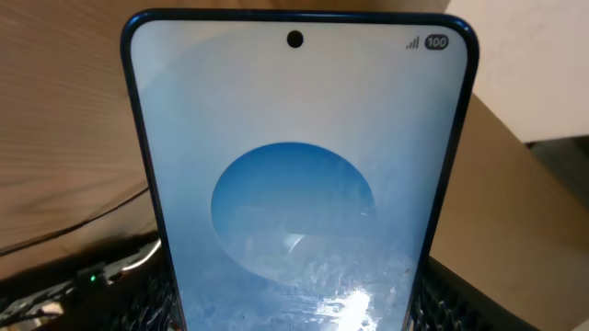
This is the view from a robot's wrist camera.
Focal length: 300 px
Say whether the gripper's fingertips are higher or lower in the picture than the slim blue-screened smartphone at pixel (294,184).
lower
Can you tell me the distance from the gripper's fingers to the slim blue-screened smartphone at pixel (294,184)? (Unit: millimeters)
37mm
